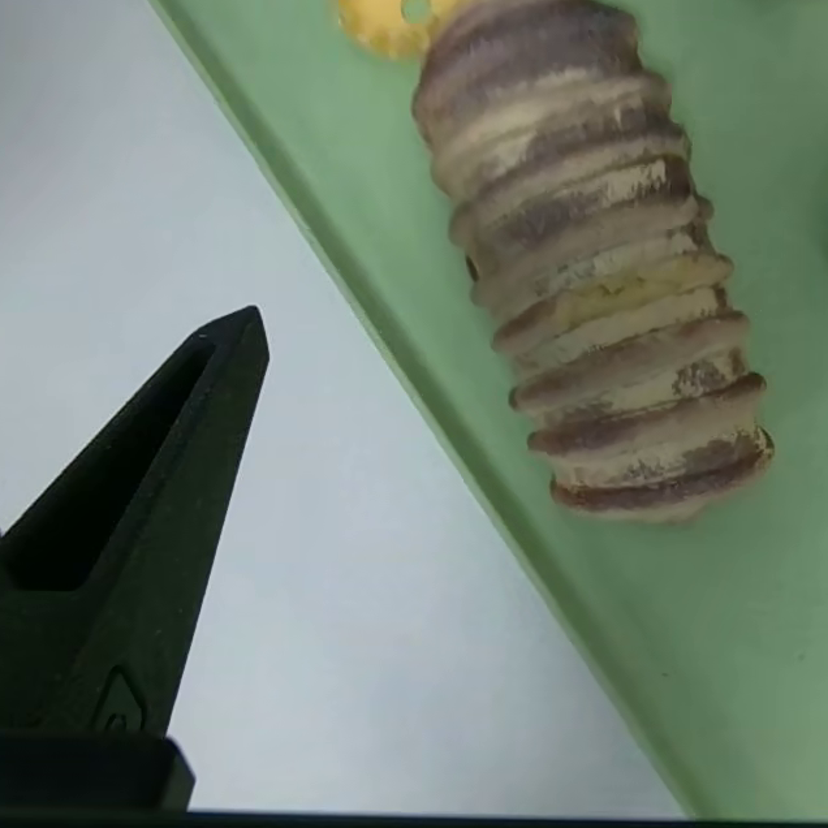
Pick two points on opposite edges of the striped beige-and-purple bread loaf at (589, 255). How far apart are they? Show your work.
Physical size ≈ 6.8 cm
Opposite edges: (473, 297), (710, 213)
Size in the image = √((710 − 473)² + (297 − 213)²) = 251 px
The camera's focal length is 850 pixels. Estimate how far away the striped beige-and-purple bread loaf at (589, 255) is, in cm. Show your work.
Distance = focal length × physical size / size in the image = 850 × 6.8 / 251 = 23.0 cm
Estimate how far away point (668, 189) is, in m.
0.224
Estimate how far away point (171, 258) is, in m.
0.277
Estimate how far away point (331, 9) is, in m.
0.280
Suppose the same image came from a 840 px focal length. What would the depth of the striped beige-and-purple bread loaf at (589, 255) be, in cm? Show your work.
Distance = focal length × physical size / size in the image = 840 × 6.8 / 251 = 22.8 cm
